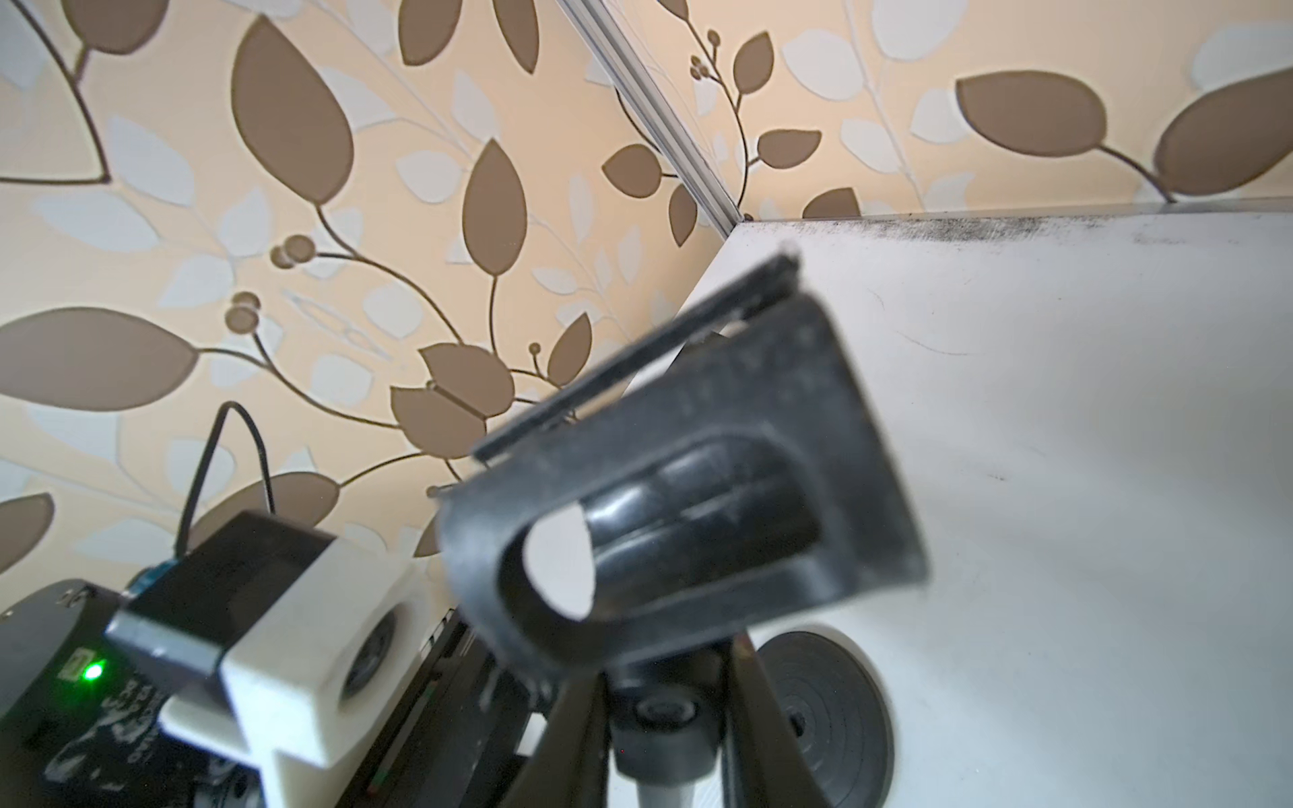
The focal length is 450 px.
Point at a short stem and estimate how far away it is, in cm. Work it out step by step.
Location: (1102, 147)
Endpoints: (1102, 144), (1176, 201)
Span in the image = √((1176 − 1102)² + (201 − 144)²) = 93 px
Actual span ≈ 6.9 cm
Distance from the camera = focal length × actual span ÷ span in the image = 450 × 6.9 ÷ 93 = 33.4 cm
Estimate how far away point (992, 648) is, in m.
0.28
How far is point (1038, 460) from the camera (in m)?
0.31
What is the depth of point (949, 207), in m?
0.47
